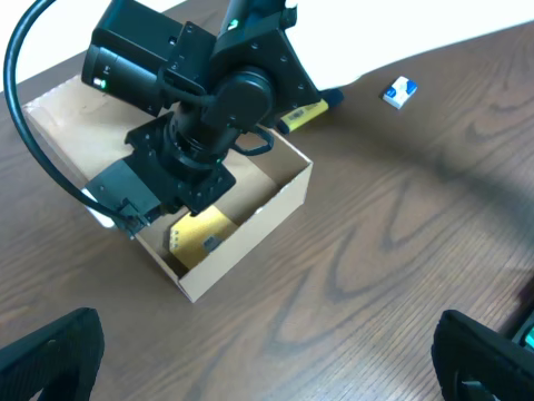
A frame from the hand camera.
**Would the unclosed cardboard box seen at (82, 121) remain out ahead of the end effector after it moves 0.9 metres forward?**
Nope

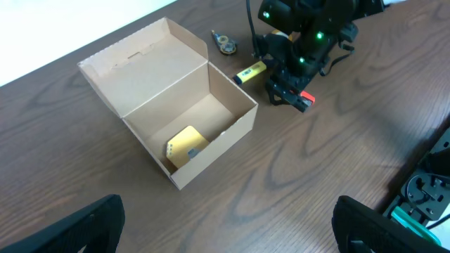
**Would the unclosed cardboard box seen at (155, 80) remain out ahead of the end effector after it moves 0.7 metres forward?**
Nope

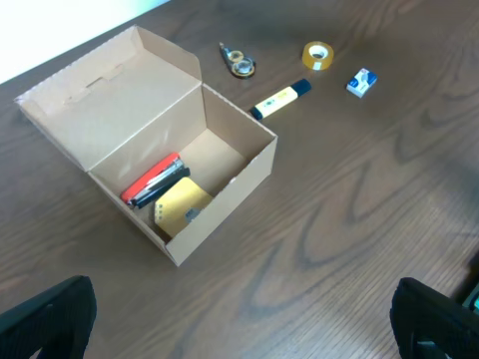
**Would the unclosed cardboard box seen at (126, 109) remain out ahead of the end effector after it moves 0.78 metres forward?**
Nope

